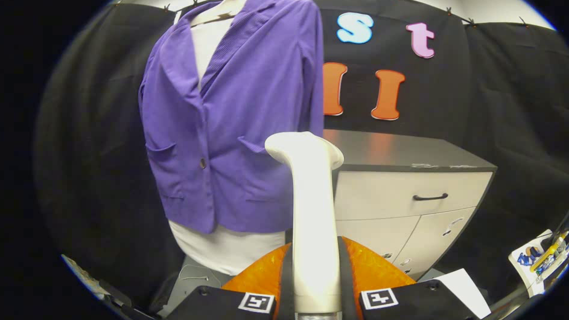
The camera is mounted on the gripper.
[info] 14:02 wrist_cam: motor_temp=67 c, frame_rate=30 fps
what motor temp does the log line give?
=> 67 c
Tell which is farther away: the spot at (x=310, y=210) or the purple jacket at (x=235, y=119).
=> purple jacket
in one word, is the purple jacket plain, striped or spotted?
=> plain
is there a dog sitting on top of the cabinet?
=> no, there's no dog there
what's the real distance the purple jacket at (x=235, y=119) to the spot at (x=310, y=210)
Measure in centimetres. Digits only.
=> 29.4
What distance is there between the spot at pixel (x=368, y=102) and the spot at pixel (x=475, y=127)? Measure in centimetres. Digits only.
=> 73.3
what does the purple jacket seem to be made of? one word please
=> fabric
